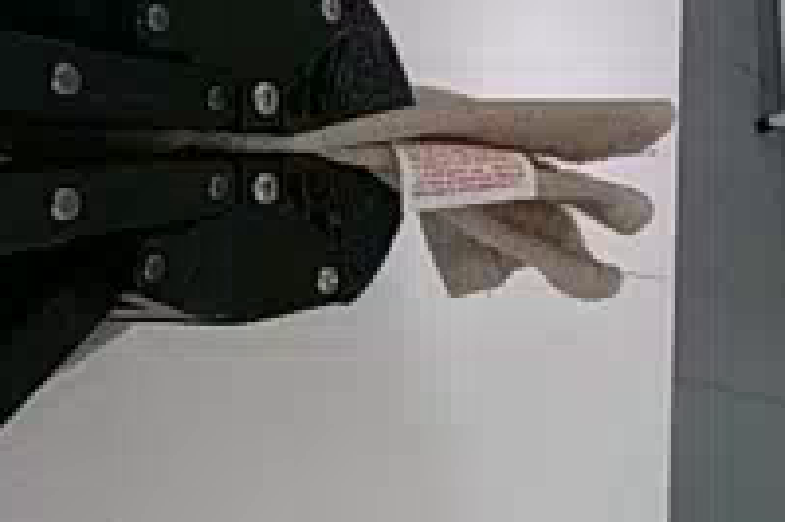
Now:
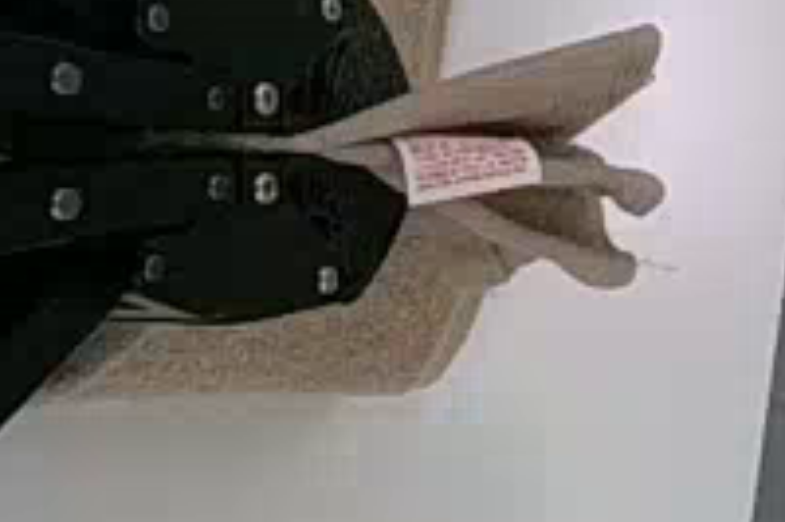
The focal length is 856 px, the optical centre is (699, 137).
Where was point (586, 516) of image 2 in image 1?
[531, 379]
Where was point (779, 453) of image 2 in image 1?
[695, 427]
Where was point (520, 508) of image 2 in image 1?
[472, 372]
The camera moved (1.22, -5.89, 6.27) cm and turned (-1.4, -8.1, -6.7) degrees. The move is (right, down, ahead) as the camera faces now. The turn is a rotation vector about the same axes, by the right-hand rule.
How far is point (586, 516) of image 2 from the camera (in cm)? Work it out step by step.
In image 1: (531, 379)
Lens distortion: small
With the camera's turn undone = (531, 379) rotated by (1.4, 8.1, 6.7) degrees = (629, 338)
Shift in y = 338 - 516 = -178 px
Pixels from centre = 338 - 137 = 201 px
Depth = (focal length * move down - pixels from centre * move ahead) / shift = (856 * (-5.89) - 201 * 6.27) / (-178) = (-5041.84 - 1260.27) / (-178) = -6302.11 / (-178) = 35.4 cm
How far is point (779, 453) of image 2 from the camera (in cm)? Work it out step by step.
In image 1: (695, 427)
Lens distortion: small
With the camera's turn undone = (695, 427) rotated by (1.4, 8.1, 6.7) degrees = (783, 410)
Shift in y = 410 - 453 = -43 px
Pixels from centre = 410 - 137 = 273 px
Depth = (focal length * move down - pixels from centre * move ahead) / shift = (856 * (-5.89) - 273 * 6.27) / (-43) = (-5041.84 - 1711.71) / (-43) = -6753.55 / (-43) = 157.1 cm
